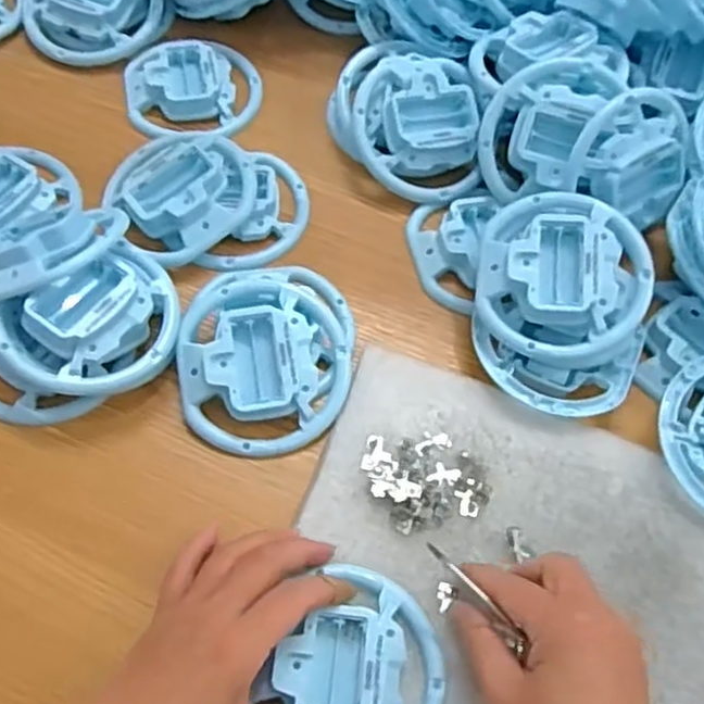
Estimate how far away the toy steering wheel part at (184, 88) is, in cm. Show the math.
Edge pixels: (123, 89), (263, 89)
True span: about 10.3 cm
Apparent span = 263 - 123 = 140 px
Focal length: about 770 px
Depth = focal length * true span / apparent span = 770 * 10.3 / 140 = 56.7 cm
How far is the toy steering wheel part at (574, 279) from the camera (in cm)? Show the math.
Edge pixels: (475, 279), (654, 280)
True span: about 10.7 cm
Apparent span = sqrt((654 - 475)^2 + (280 - 279)^2) = 179 px
Depth = focal length * true span / apparent span = 770 * 10.7 / 179 = 46.0 cm
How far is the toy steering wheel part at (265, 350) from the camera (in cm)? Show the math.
Edge pixels: (265, 268), (265, 458)
True span: about 11.3 cm
Apparent span = 458 - 268 = 190 px
Depth = focal length * true span / apparent span = 770 * 11.3 / 190 = 45.8 cm
